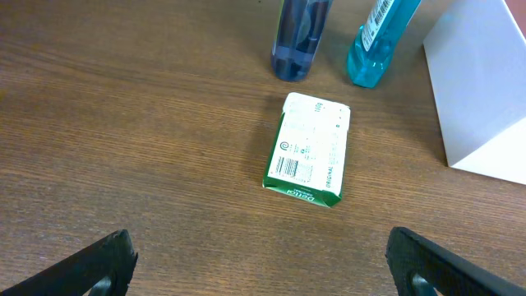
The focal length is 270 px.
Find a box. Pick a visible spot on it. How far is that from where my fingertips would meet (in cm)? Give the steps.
Where the fingertips would meet: pixel (261, 243), depth ≈ 9.5 cm
Box: pixel (306, 164), depth ≈ 19.4 cm
Forward = object depth − fingertip depth = 19.4 − 9.5 = 9.9 cm
Right of the fingertips ≈ 3.1 cm
Down from the fingertips ≈ -2.2 cm
Total distance = √(forward² + right² + down²) = √(9.9² + 3.1² + (-2.2)²) = 10.6 cm
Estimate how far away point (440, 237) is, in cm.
20.5
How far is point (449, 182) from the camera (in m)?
0.231
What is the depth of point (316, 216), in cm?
20.3
